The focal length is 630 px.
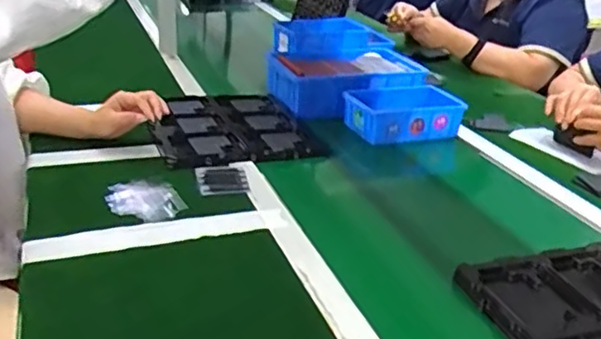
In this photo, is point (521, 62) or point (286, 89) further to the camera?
point (521, 62)

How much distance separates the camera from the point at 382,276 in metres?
1.008

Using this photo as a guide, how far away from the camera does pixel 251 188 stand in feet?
2.995

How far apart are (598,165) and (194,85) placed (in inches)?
37.91

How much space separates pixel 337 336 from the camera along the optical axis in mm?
631

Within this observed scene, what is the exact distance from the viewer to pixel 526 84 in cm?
161.4

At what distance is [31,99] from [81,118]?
98mm

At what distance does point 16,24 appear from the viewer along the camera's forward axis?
0.731 m

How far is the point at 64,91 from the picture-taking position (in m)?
1.292

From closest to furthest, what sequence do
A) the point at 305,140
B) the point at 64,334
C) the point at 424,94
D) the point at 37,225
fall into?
the point at 64,334, the point at 37,225, the point at 305,140, the point at 424,94

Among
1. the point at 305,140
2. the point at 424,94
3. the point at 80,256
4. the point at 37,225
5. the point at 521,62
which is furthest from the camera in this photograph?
the point at 521,62

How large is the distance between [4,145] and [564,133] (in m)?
0.942

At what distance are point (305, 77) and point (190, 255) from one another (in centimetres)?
53.4

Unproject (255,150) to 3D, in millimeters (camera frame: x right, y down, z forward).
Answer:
(-74, -31, 1030)

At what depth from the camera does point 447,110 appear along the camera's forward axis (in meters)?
1.162

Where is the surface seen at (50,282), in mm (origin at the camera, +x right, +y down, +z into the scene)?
(-279, 126, 693)

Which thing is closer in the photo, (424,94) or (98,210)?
(98,210)

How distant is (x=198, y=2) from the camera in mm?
2200

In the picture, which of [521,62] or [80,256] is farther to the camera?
[521,62]

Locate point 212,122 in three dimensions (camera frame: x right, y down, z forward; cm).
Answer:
(-15.9, -8.5, 113.2)

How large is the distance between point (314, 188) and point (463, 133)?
1.066 ft

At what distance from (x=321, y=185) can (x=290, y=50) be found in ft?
1.522

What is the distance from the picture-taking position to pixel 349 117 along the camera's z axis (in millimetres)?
1204
